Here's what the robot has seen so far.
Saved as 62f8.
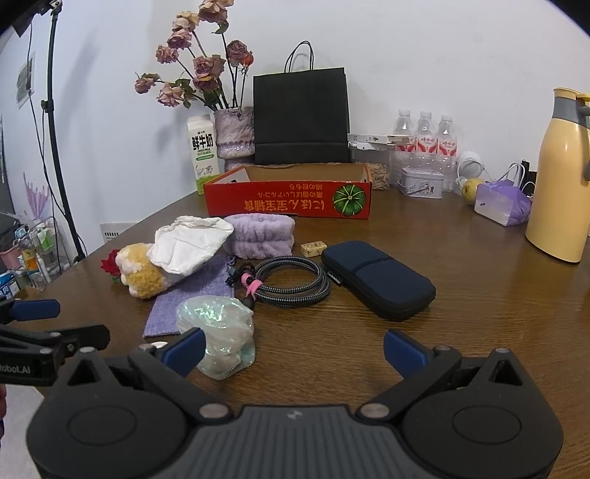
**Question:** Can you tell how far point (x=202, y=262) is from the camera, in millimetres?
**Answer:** ~287 millimeters

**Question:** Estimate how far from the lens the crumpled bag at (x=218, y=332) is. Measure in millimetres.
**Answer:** ~184 millimeters

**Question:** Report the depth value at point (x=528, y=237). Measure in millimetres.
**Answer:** ~384 millimeters

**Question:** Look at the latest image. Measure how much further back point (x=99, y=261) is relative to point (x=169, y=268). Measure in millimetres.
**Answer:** ~142 millimeters

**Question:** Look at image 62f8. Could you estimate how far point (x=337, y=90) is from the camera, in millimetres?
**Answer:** ~562 millimeters

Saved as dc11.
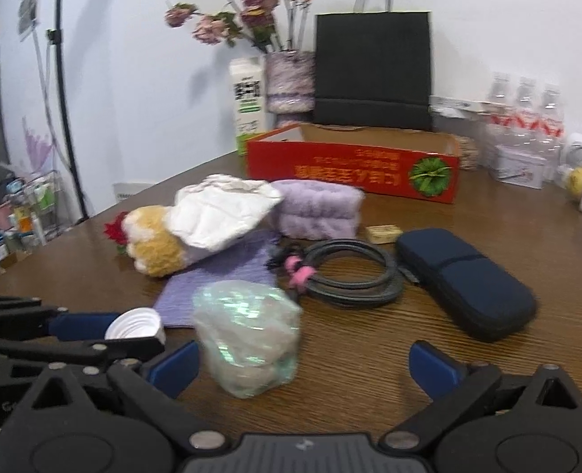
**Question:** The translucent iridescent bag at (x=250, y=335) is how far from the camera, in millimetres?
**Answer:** ~159 millimeters

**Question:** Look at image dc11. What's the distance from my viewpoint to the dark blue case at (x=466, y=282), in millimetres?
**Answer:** ~219 millimeters

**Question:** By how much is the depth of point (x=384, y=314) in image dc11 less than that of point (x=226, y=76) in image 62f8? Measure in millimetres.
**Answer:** 462 millimeters

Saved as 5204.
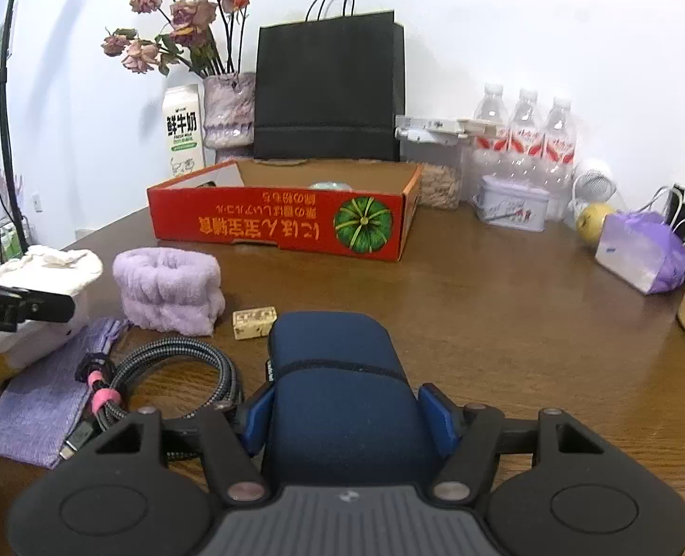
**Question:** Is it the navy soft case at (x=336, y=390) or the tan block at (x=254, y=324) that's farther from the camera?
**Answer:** the tan block

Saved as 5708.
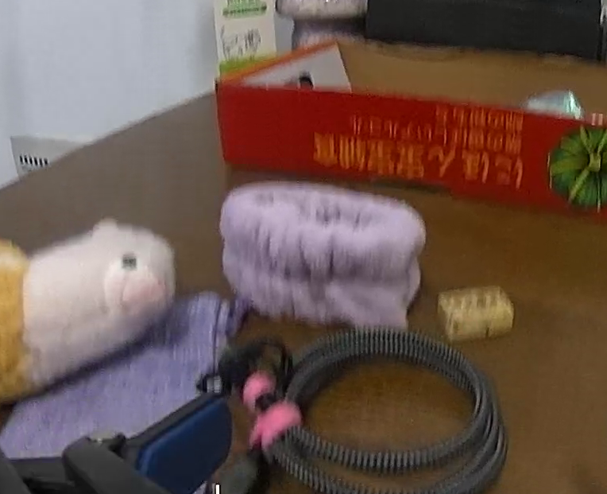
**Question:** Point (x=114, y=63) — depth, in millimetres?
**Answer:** ~1011 millimeters

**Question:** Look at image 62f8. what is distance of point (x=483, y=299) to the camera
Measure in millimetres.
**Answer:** ~266 millimeters

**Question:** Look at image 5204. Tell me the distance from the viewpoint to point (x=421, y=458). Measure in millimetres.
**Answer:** ~96 millimeters

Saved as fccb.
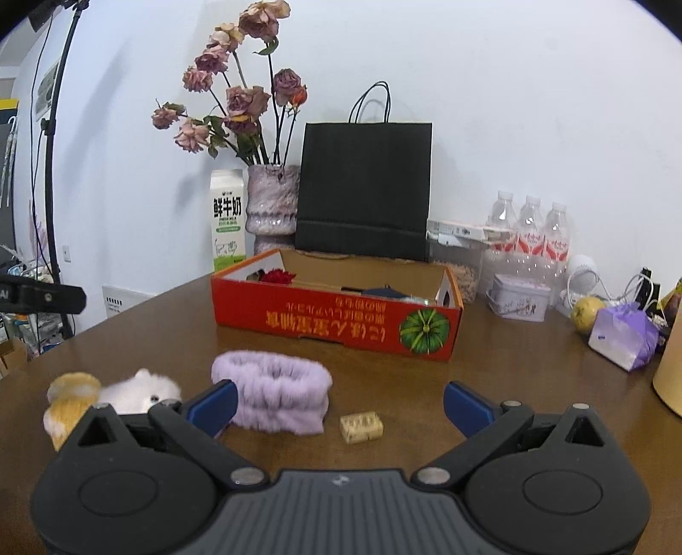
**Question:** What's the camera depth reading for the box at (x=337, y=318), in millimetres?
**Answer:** ~377 millimeters

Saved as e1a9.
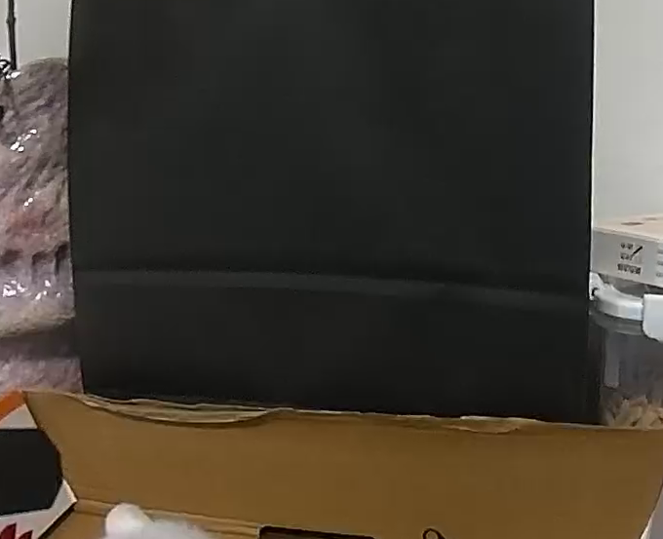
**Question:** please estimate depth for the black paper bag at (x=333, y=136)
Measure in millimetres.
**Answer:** ~301 millimeters

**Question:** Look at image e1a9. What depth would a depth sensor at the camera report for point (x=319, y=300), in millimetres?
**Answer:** ~317 millimeters

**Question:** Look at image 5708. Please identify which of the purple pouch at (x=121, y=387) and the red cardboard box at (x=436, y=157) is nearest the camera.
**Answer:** the purple pouch

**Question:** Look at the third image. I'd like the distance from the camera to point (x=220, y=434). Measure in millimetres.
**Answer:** ~75 millimeters

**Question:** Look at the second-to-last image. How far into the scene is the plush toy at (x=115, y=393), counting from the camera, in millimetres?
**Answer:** ~173 millimeters

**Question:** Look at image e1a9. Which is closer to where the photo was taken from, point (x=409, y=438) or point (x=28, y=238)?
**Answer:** point (x=409, y=438)

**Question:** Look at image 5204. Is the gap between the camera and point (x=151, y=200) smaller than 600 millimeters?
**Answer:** yep

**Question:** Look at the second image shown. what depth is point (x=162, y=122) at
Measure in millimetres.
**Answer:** ~1041 millimeters

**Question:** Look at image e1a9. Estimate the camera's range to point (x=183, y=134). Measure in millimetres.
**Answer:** ~326 millimeters

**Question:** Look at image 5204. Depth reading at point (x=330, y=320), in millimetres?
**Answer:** ~161 millimeters

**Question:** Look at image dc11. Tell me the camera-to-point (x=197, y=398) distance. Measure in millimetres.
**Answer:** ~174 millimeters

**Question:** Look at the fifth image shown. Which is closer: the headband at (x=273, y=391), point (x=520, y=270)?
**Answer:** the headband at (x=273, y=391)

